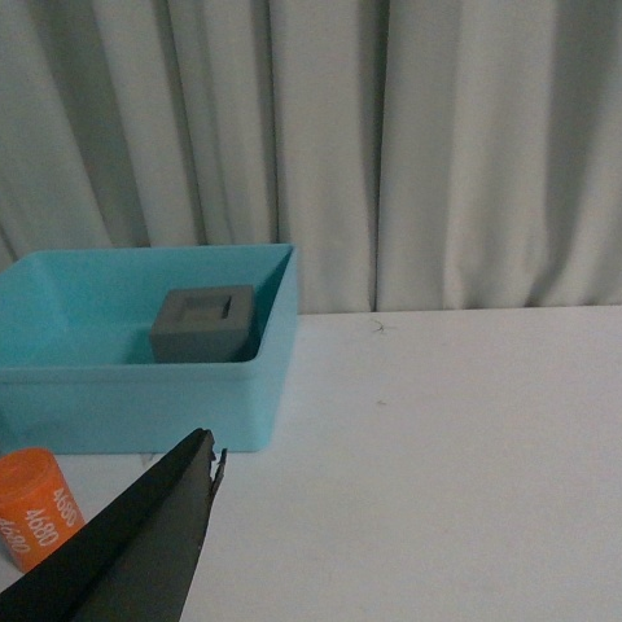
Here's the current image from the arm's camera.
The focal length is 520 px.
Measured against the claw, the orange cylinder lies left.
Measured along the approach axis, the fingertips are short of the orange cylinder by 15 cm.
